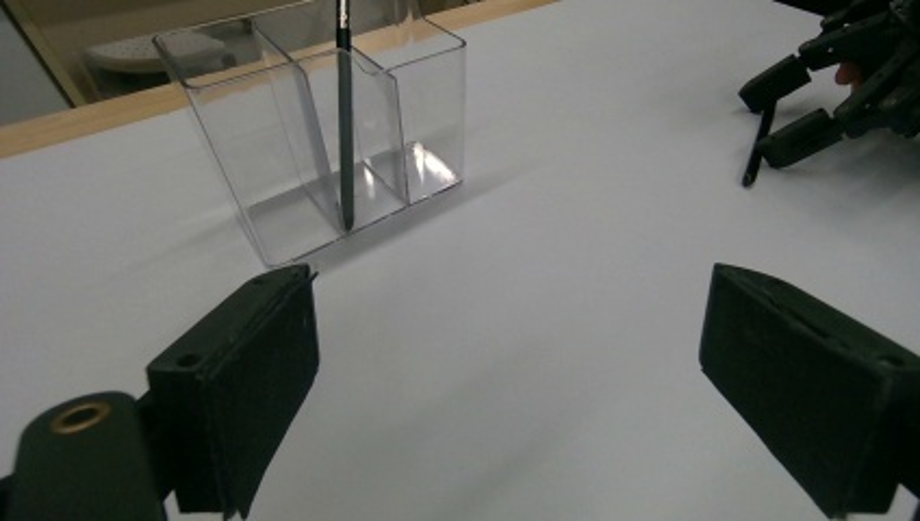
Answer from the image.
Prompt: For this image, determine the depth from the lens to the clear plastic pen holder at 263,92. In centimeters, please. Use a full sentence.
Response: The clear plastic pen holder at 263,92 has a depth from the camera of 18.3 centimeters.

